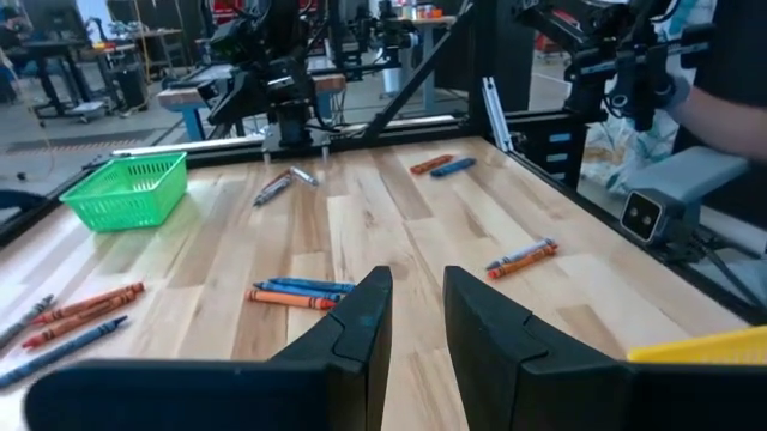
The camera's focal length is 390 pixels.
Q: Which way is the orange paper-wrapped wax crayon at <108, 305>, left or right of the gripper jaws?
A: Left
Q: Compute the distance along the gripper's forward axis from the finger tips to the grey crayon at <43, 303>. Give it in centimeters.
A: 22.4 centimeters
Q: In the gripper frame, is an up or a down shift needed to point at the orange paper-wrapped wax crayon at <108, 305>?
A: Down
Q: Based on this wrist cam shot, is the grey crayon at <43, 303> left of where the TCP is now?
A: Yes
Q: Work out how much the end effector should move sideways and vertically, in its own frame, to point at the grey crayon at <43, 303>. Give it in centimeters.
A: Left by 34.3 centimeters and down by 14.9 centimeters
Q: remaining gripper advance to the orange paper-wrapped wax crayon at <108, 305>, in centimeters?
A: 21.7 centimeters
